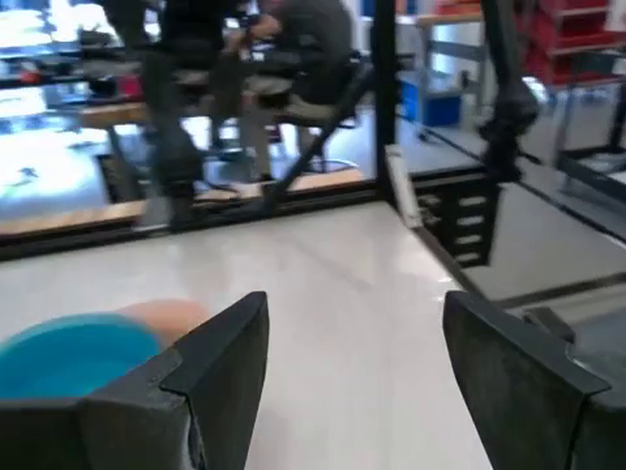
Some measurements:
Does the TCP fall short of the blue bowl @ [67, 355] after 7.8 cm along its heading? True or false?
true
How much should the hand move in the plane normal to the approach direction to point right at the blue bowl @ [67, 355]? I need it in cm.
left: 21.1 cm / down: 14.8 cm
